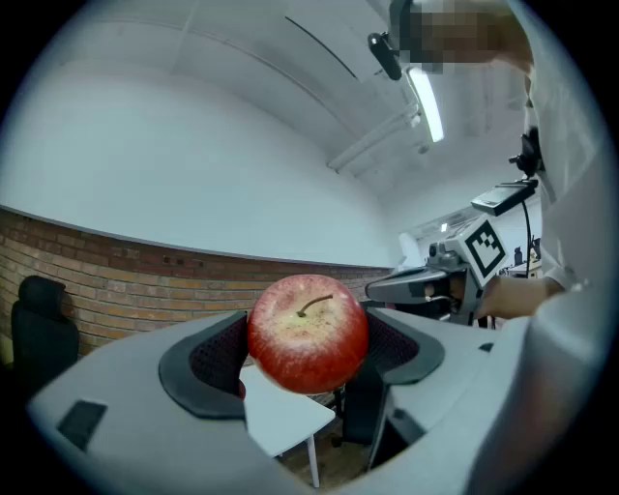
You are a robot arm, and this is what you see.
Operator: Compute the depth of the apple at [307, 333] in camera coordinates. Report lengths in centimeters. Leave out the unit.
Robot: 6.0
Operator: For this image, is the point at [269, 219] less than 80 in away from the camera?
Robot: Yes
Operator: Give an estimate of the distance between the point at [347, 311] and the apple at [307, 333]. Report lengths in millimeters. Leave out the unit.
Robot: 24
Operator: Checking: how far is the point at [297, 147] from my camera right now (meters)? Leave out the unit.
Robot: 1.468
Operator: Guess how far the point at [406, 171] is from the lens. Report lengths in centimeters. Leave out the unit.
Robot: 250.5
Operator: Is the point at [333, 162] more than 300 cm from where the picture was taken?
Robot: No
